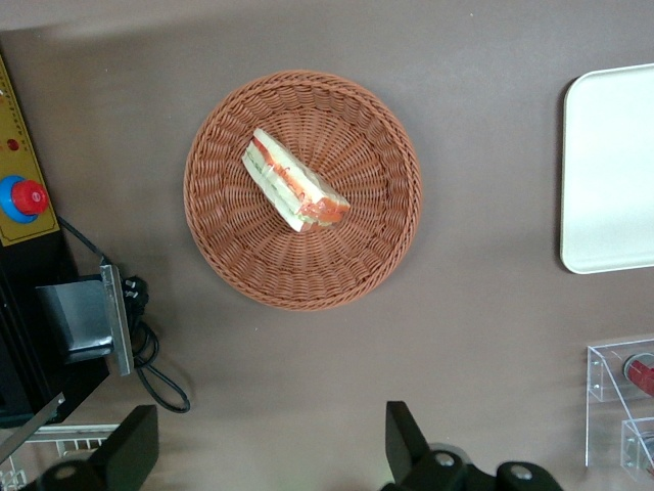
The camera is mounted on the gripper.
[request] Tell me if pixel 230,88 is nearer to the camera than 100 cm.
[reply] Yes.
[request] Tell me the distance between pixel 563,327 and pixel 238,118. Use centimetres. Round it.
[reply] 54
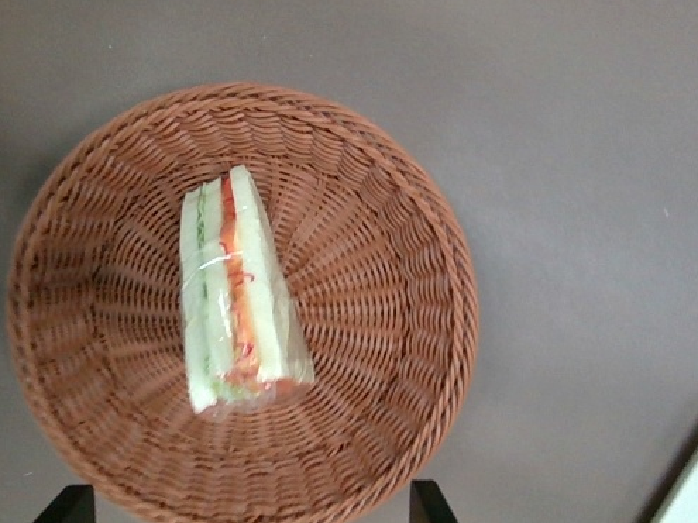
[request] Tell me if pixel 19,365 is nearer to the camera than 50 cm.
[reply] Yes.
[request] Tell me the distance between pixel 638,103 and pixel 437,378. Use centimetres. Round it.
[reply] 23
